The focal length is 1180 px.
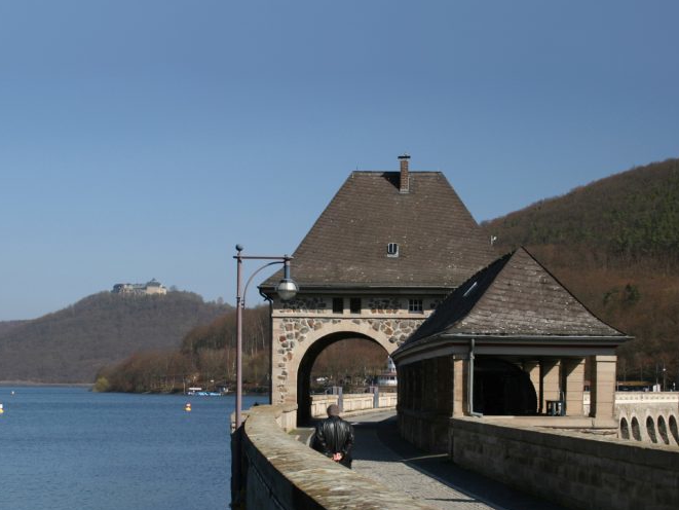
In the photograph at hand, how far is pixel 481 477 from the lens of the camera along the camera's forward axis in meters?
20.3

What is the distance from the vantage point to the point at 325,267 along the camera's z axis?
44.8 meters

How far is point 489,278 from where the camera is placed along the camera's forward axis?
2925 centimetres

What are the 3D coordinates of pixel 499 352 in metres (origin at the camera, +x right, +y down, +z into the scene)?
(3.47, 2.10, 25.45)

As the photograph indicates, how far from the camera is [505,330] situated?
25121 millimetres

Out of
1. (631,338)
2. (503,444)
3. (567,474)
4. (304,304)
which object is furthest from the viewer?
(304,304)

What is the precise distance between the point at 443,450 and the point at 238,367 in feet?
16.3

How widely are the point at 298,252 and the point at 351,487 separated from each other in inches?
1423

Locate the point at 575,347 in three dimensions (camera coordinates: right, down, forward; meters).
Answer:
(5.19, 2.02, 25.83)

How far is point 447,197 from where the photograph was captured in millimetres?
48591

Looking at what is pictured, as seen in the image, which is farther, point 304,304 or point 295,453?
point 304,304

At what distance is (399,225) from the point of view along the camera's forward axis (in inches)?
1849

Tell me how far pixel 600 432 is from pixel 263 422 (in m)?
7.50

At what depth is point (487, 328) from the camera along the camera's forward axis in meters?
25.1

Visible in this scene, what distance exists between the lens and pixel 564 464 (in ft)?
51.2

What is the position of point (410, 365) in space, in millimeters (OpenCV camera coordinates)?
(2335, 3639, 38724)

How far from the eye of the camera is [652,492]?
12.5 m

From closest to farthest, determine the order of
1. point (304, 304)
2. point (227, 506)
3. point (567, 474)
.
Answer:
point (567, 474)
point (227, 506)
point (304, 304)

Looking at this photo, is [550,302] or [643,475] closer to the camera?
[643,475]

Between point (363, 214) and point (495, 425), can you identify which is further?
point (363, 214)

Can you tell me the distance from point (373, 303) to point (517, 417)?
19.1 metres

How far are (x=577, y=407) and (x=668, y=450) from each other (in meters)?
16.8

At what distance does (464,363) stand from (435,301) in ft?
61.2
